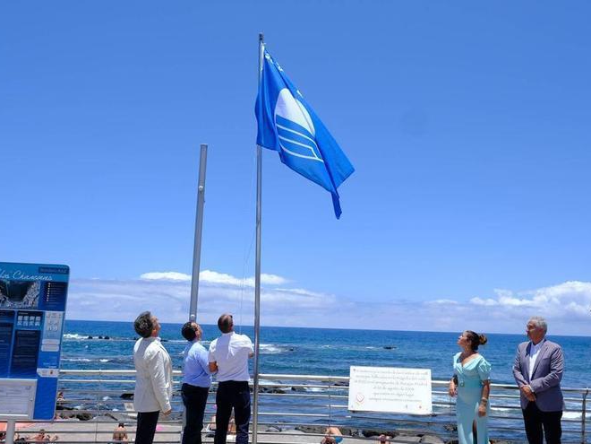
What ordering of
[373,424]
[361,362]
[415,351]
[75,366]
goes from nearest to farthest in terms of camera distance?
[373,424] → [75,366] → [361,362] → [415,351]

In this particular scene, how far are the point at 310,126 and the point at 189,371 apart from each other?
10.2ft

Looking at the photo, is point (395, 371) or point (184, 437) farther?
point (395, 371)

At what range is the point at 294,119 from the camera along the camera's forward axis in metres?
6.91

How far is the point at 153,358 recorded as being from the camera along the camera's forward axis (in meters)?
5.32

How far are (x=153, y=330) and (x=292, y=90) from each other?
131 inches

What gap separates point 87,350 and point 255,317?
59.1m

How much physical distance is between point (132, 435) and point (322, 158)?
18.1ft

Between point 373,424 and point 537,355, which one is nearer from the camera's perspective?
point 537,355

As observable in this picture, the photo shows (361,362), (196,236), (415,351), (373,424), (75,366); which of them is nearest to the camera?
(196,236)

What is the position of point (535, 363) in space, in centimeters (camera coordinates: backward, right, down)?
(-608, 243, 143)

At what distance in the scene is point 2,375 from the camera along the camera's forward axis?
5.54 meters

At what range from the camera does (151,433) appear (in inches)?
214

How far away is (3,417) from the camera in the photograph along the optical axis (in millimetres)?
5503

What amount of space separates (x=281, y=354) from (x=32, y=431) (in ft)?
177

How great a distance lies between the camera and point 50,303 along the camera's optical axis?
225 inches

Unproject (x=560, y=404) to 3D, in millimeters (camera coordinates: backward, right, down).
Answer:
(-5908, 2603, 1787)

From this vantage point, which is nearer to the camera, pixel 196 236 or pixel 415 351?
pixel 196 236

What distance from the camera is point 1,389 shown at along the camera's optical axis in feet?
18.1

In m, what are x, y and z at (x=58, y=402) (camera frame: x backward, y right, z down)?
(-6.49, -2.60, 1.97)

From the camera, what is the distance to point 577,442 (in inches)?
294

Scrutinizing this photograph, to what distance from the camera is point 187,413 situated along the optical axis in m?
6.02

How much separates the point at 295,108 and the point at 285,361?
4673 centimetres
